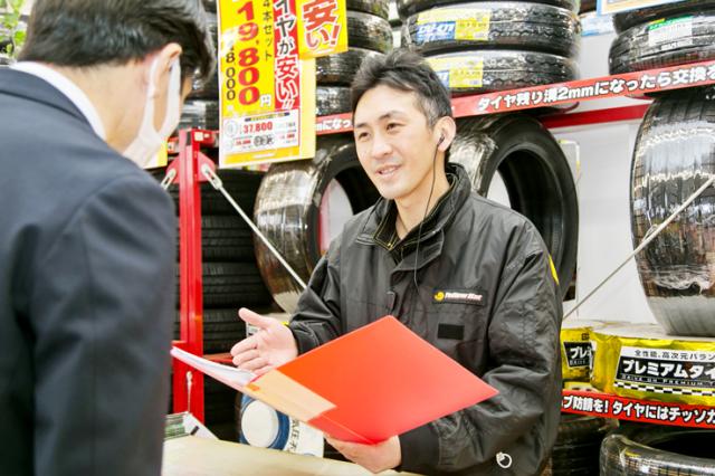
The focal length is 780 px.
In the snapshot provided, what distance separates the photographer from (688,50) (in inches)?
96.2

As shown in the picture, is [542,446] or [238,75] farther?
[238,75]

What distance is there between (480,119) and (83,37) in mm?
2325

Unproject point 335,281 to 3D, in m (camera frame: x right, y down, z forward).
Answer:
(-0.06, 0.11, 2.06)

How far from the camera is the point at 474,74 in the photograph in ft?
9.71

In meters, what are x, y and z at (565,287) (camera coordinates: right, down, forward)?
(0.93, 0.22, 3.47)

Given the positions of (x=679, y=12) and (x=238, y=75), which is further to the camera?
(x=238, y=75)

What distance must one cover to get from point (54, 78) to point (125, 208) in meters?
0.22

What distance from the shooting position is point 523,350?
5.50 feet

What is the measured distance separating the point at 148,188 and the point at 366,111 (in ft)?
4.31

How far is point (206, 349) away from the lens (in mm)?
4004

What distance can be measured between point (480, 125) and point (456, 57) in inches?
11.0

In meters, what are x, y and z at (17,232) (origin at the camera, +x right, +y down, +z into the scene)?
(-0.31, 0.00, 0.71)

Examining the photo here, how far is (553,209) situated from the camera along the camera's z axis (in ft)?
11.4

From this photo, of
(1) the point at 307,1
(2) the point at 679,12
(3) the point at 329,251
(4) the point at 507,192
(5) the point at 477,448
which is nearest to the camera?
(5) the point at 477,448

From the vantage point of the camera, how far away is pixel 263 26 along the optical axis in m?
3.30

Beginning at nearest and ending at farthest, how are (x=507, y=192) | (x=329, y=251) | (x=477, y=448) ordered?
(x=477, y=448) → (x=329, y=251) → (x=507, y=192)

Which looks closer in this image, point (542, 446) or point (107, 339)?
point (107, 339)

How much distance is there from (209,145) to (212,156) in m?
0.51

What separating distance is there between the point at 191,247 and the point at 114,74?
2.78m

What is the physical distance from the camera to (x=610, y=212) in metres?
3.64

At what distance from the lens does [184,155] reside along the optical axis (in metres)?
3.59

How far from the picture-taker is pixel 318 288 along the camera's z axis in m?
2.11
